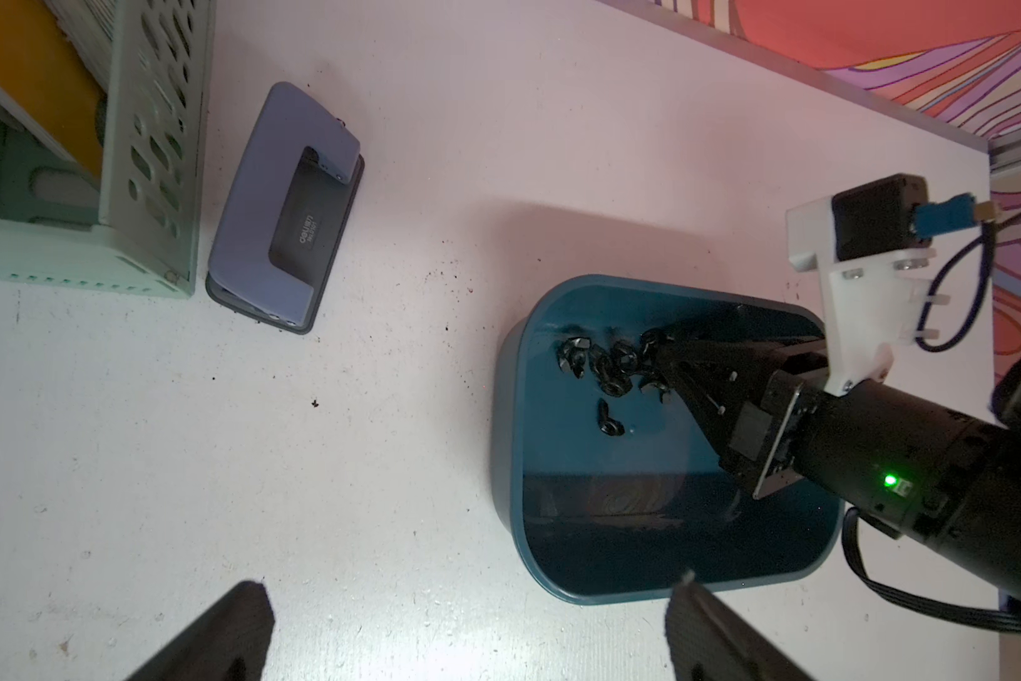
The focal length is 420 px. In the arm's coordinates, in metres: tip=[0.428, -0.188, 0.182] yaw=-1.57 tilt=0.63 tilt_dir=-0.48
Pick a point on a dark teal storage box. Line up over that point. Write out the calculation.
Dark teal storage box: pixel (579, 483)
Going straight down, the gripper lands at: (377, 482)
Offset right in the picture ≈ 0.138 m
Offset up in the picture ≈ -0.007 m
Picture right, in the arm's axes = (cos(yaw), sin(yaw)) = (cos(-1.57), sin(-1.57)) = (0.001, -1.000)
Picture up, in the arm's axes = (-sin(yaw), cos(yaw)) = (1.000, 0.001)
Move = offset right × picture right + offset up × picture up = 0.138 × (0.001, -1.000) + (-0.007) × (1.000, 0.001) = (-0.007, -0.138) m
New position = tip + move = (0.428, -0.188) + (-0.007, -0.138) = (0.421, -0.326) m
Length of the move = √((-0.007)² + (-0.138)²) = 0.138 m
Already lined up (within 0.02 m)? 0.138 ≥ 0.02, so no
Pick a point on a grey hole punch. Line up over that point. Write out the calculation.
Grey hole punch: pixel (321, 173)
Going straight down, the gripper lands at: (377, 482)
Offset right in the picture ≈ -0.037 m
Offset up in the picture ≈ 0.166 m
Picture right, in the arm's axes = (cos(yaw), sin(yaw)) = (cos(-1.57), sin(-1.57)) = (0.001, -1.000)
Picture up, in the arm's axes = (-sin(yaw), cos(yaw)) = (1.000, 0.001)
Move = offset right × picture right + offset up × picture up = -0.037 × (0.001, -1.000) + 0.166 × (1.000, 0.001) = (0.166, 0.037) m
New position = tip + move = (0.428, -0.188) + (0.166, 0.037) = (0.594, -0.151) m
Length of the move = √(0.166² + 0.037²) = 0.170 m
Already lined up (within 0.02 m)? 0.170 ≥ 0.02, so no
